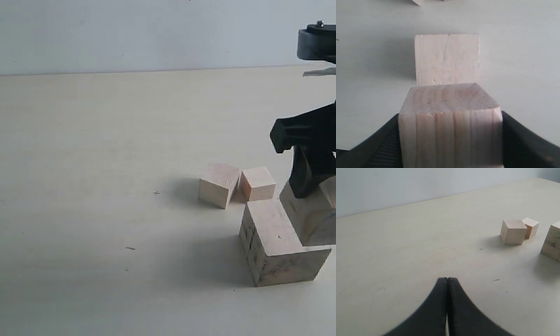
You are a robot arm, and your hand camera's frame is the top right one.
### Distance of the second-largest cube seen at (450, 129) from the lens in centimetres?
9.5 cm or so.

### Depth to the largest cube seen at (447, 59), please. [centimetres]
Depth: 21.1 cm.

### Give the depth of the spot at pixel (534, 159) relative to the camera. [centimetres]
Roughly 6.9 cm from the viewpoint.

